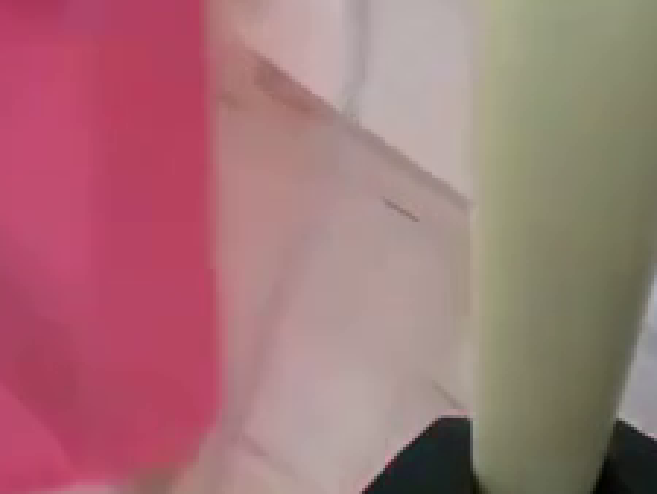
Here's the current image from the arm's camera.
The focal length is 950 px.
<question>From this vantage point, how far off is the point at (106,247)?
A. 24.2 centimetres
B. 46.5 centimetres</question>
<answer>A.</answer>
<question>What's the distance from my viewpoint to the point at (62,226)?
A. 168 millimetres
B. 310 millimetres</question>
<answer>B.</answer>
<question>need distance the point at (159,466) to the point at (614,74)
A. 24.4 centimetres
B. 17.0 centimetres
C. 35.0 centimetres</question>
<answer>A.</answer>
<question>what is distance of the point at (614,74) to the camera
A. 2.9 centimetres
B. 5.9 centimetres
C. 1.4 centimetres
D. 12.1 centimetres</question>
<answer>B.</answer>
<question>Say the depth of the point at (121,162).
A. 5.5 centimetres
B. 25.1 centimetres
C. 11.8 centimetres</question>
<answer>B.</answer>
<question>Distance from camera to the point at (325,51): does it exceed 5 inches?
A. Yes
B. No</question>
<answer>A.</answer>
